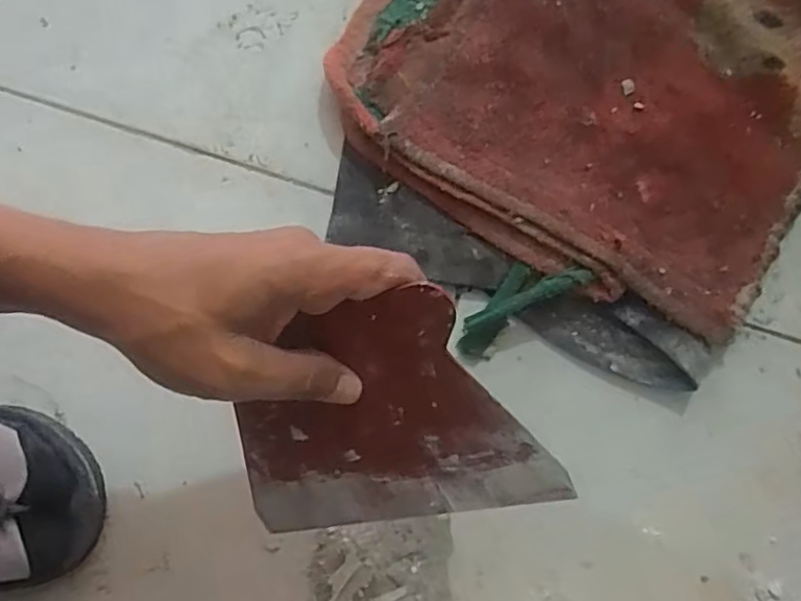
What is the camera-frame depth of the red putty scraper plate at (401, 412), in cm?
30.7
